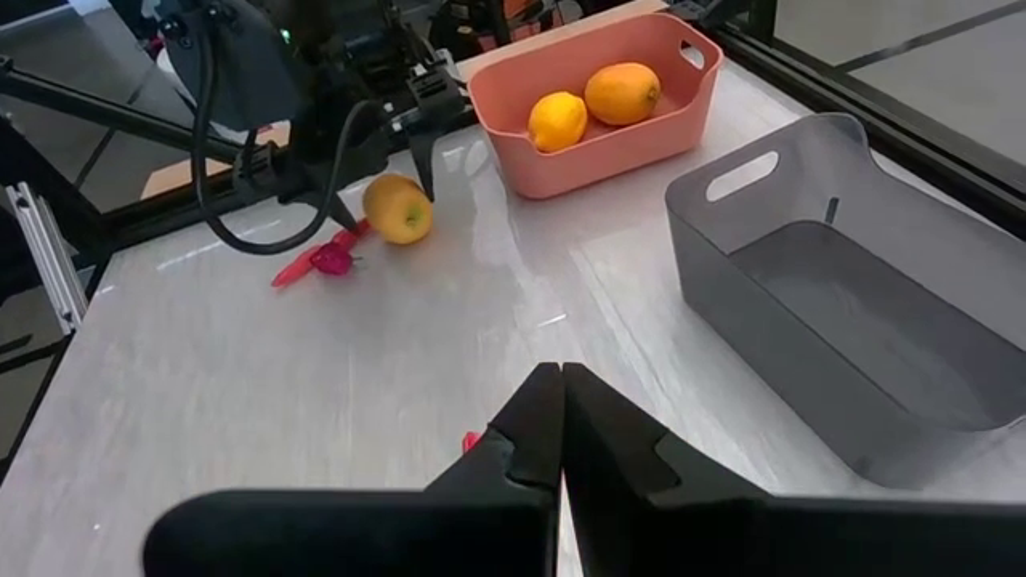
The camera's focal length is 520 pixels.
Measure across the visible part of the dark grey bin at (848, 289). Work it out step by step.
True span ≈ 14.4 cm
Edge pixels: (765, 381), (944, 204)
Apparent span = √((944 − 765)² + (381 − 204)²) = 252 px
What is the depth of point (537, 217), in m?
0.457
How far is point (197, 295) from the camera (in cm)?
49.4
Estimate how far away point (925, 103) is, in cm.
173.2
